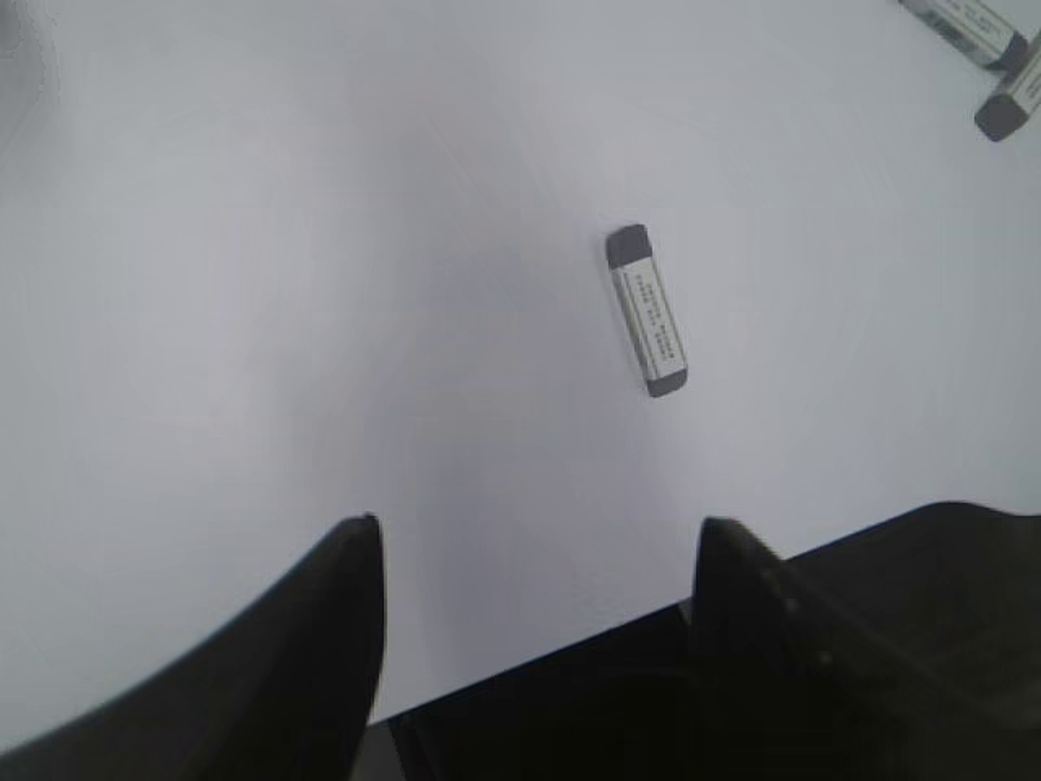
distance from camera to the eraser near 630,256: 29 cm.
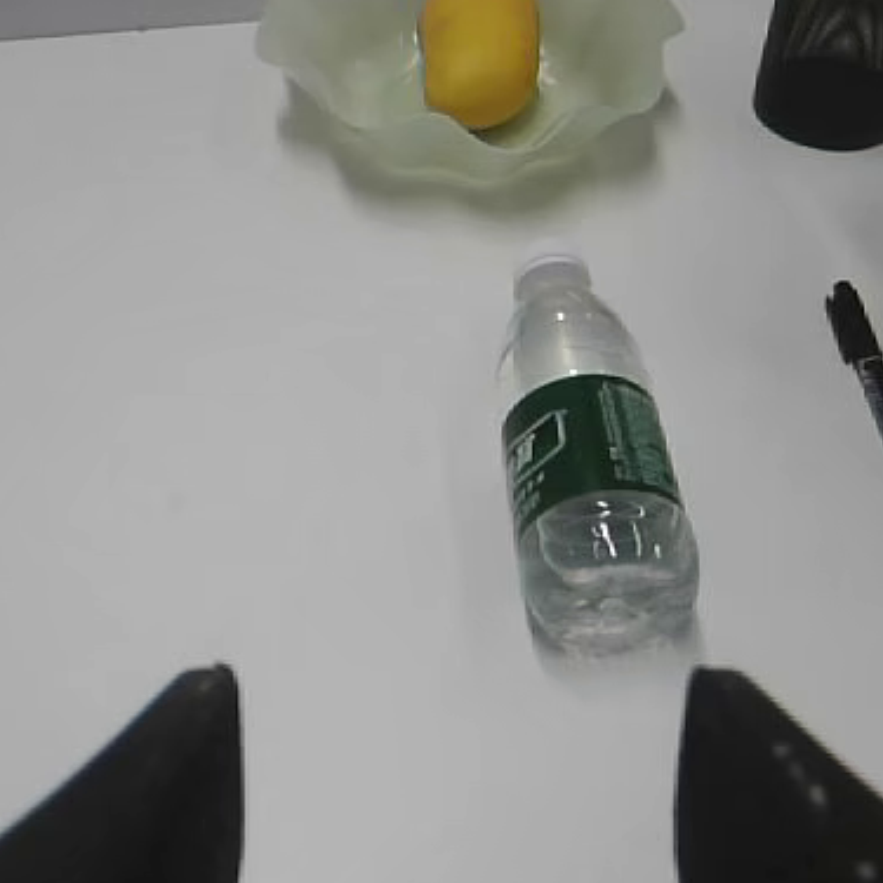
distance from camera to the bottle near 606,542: 38 cm.
